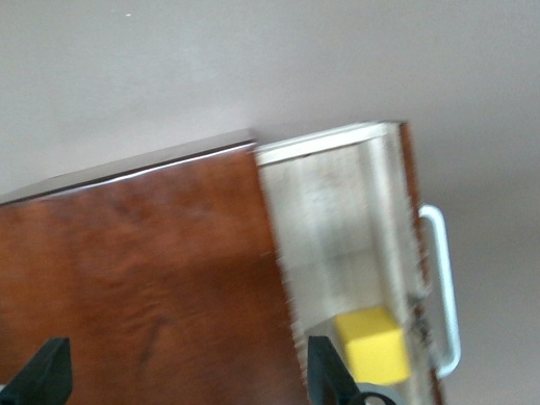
### If we only count the gripper's forward direction, how far is the block at (370,334) from the fingertips in inches? Tell me briefly.
7.4 in forward.

### Lateral offset, tool tip to the block at (370,334) in inches? Tell me briefly.
5.9 in to the right.

